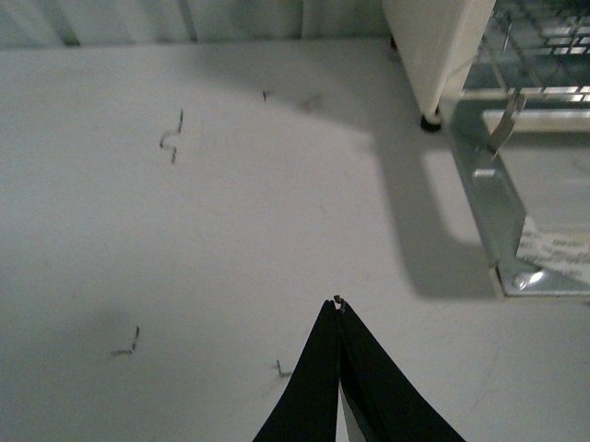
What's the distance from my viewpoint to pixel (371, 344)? 8.0 cm.
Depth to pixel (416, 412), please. 6.3 cm.
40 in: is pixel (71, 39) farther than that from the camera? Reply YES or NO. NO.
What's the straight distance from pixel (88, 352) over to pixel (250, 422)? 10.3 cm.
